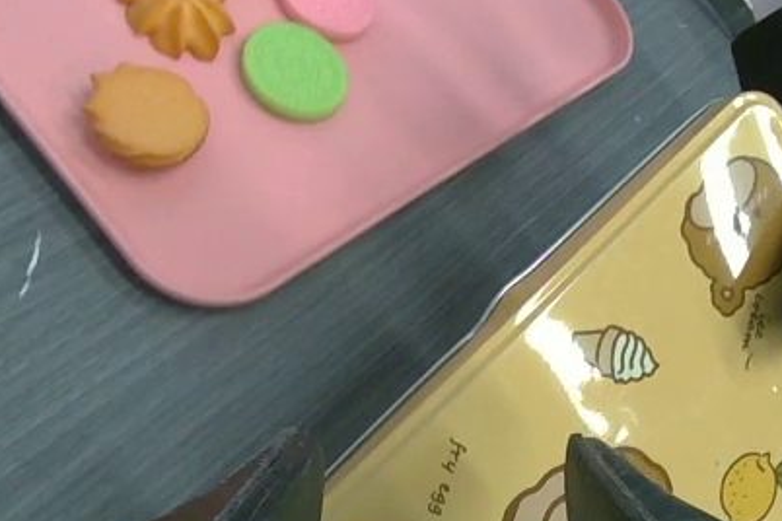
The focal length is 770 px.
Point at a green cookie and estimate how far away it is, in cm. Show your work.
Pixel: (294, 72)
Edges: (243, 46), (344, 96)
Size in the image = √((344 - 243)² + (96 - 46)²) = 113 px
Physical size ≈ 4.4 cm
Depth = focal length × physical size / size in the image = 770 × 4.4 / 113 = 30.0 cm
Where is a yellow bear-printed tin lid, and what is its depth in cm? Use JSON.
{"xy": [644, 343], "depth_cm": 19.1}
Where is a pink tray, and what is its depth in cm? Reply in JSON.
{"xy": [498, 24], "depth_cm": 38.4}
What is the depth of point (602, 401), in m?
0.187
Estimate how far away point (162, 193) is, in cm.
27.3
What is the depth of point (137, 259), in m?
0.253
